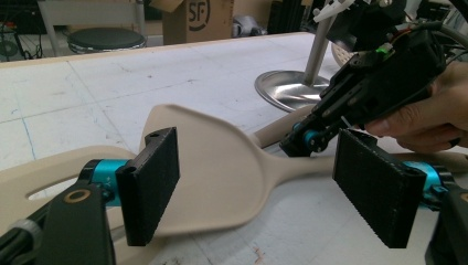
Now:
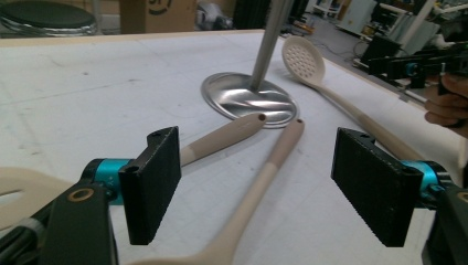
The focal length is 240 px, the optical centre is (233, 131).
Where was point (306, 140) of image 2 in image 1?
hidden
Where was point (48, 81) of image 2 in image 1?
[120, 83]
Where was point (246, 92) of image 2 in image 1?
[301, 86]
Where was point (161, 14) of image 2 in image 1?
[200, 30]
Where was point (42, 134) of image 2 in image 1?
[122, 126]
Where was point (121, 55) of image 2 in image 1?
[178, 60]
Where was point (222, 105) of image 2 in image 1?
[278, 99]
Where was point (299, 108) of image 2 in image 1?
hidden
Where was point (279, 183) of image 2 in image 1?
hidden
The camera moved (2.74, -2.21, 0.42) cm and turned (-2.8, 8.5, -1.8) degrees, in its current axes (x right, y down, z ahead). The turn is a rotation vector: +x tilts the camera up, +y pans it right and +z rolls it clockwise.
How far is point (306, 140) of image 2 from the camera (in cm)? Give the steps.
Same point in image 1: hidden, so can't triangulate
Depth ≈ 30.3 cm
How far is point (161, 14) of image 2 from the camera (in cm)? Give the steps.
Same point in image 1: (200, 30)
Lens distortion: small
With the camera's turn undone = (200, 30) rotated by (2.8, -8.5, 1.8) degrees = (165, 11)
Shift in x = 165 − 161 = 4 px, too small to triangulate
Depth ≈ 161.6 cm
